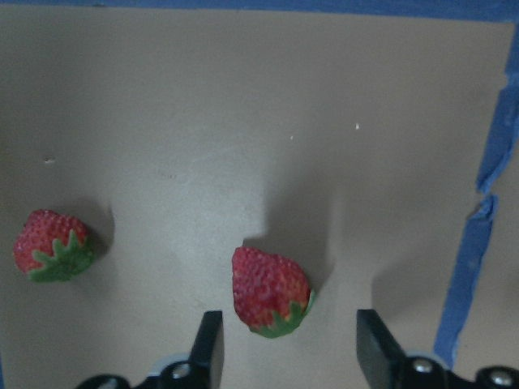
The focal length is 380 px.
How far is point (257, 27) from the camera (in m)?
0.141
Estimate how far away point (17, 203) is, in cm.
18.9
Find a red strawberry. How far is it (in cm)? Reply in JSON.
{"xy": [272, 295], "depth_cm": 14.7}
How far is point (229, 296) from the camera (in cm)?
17.4
